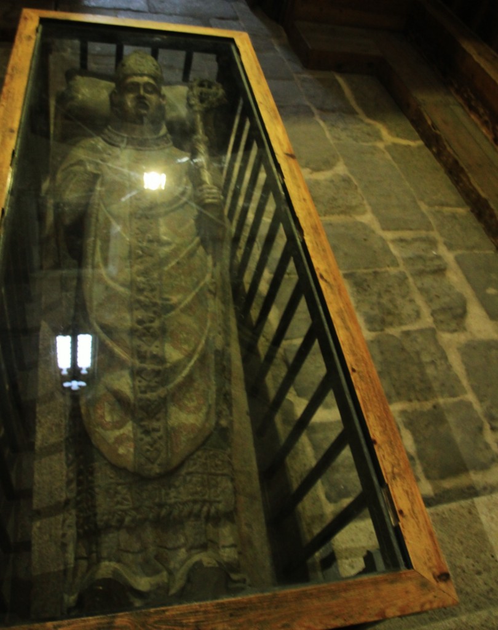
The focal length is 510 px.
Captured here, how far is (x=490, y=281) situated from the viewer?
2715mm

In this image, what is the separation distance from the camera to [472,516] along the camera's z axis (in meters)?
1.88

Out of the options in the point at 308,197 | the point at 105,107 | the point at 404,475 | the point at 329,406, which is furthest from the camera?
the point at 105,107

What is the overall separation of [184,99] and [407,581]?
6.64 ft

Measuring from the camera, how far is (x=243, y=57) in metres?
2.18

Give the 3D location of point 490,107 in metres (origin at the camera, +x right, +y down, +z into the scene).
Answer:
(1.60, -1.37, 3.37)

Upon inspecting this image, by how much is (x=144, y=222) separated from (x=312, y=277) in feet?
2.29

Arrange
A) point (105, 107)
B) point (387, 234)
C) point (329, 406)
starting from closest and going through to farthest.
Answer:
point (329, 406), point (105, 107), point (387, 234)

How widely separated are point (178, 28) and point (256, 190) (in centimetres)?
88

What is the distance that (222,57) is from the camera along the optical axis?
2.24 meters

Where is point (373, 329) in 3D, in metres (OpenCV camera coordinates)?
(0.58, 0.07, 2.39)

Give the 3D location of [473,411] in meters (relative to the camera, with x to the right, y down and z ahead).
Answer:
(0.96, 0.41, 2.18)

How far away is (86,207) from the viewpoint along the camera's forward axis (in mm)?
1848

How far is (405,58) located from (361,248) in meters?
2.06

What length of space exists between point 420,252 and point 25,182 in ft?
6.62

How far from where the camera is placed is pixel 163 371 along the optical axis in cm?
149

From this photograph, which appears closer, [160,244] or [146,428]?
[146,428]

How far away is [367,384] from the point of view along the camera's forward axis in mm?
1242

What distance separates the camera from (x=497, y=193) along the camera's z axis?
2973 mm

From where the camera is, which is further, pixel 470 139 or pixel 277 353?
pixel 470 139

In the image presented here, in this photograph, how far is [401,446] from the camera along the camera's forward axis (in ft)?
3.76

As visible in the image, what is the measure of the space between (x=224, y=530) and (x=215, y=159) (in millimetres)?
1411

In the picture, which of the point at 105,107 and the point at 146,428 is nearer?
the point at 146,428
